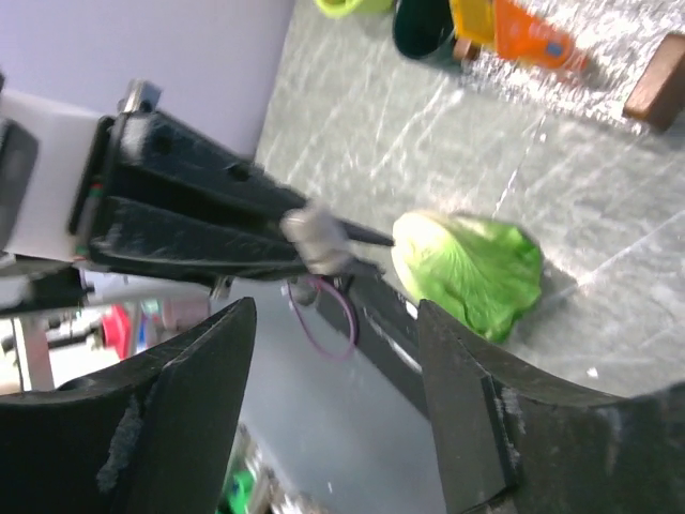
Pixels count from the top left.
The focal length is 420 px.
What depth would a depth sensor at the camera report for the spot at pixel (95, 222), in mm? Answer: I'd estimate 155mm.
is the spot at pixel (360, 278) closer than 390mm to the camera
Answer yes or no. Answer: no
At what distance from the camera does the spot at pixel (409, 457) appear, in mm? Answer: I'd say 585mm.
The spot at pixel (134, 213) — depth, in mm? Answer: About 158mm.
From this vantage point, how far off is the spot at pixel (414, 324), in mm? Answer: Close to 569mm.
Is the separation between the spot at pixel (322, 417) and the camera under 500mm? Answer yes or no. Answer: no
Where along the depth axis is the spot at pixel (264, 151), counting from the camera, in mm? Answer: I'd estimate 815mm.
